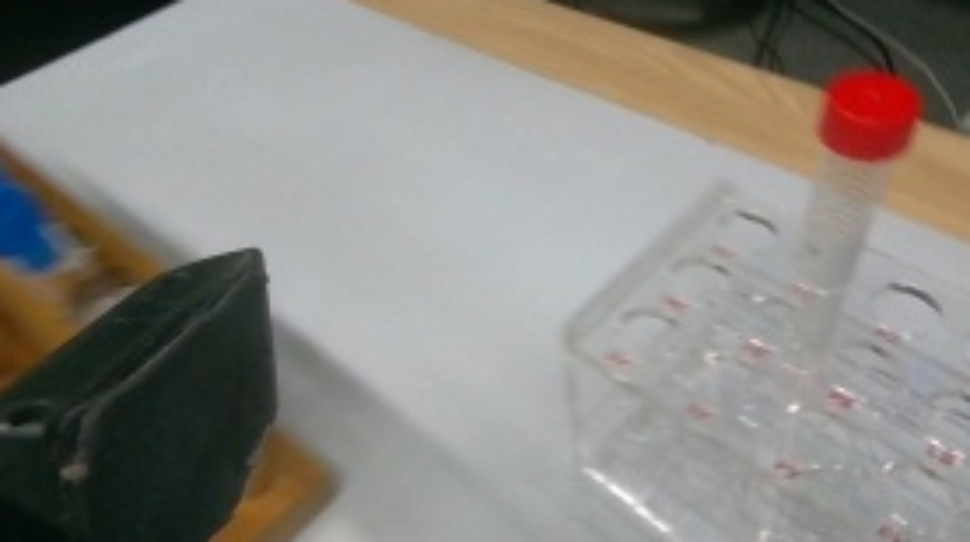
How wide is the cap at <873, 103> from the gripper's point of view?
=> 0.7 inches
